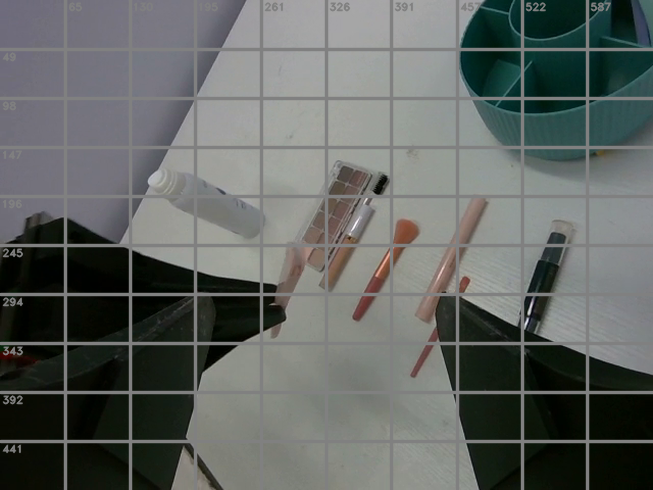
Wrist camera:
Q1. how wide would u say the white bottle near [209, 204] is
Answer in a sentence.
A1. I'd estimate 43 mm.

